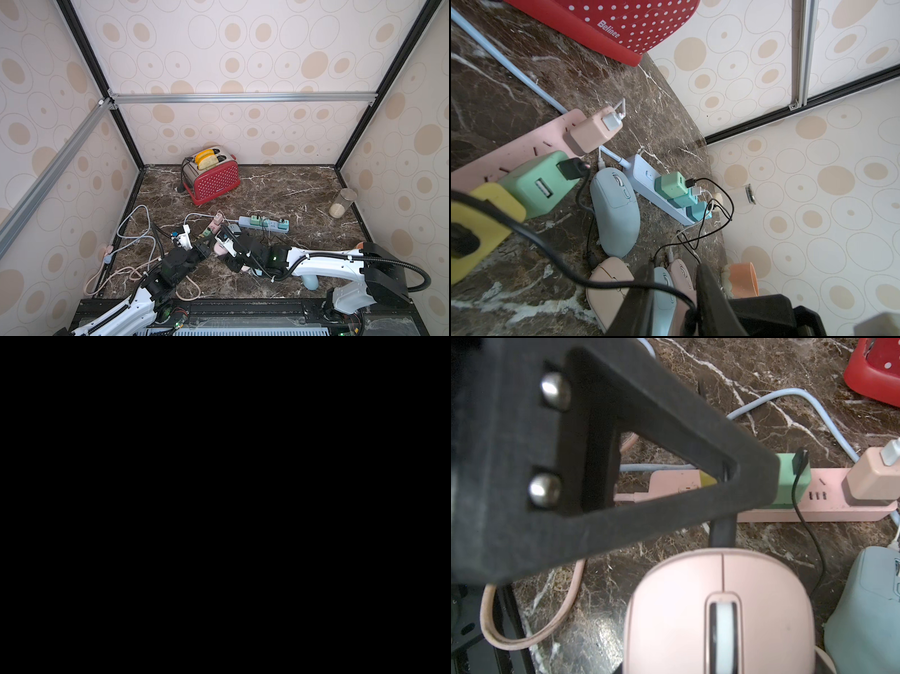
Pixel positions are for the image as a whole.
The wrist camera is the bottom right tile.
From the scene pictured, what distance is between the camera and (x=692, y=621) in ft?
0.217

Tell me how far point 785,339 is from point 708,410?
37.8 cm

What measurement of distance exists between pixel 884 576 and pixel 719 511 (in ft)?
0.591

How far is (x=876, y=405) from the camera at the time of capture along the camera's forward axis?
27.1cm

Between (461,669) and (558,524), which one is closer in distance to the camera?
(558,524)

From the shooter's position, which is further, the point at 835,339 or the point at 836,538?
the point at 835,339

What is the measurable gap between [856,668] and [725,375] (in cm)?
33.5

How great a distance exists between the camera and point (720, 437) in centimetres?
7.4

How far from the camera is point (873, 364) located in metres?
0.246

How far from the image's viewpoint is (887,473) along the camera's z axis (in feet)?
0.507

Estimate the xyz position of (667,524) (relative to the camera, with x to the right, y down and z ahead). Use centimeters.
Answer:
(-0.2, 0.5, 6.9)

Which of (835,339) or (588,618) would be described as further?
(835,339)

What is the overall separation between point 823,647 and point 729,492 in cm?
18.5

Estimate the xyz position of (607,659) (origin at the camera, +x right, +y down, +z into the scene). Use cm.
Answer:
(-5.4, 11.9, 20.9)

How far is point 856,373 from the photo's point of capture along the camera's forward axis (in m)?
0.260

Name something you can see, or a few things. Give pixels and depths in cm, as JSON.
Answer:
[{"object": "pink strip", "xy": [825, 507], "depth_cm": 19.9}]

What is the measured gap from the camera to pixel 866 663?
0.147 meters

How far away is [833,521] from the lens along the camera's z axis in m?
0.211
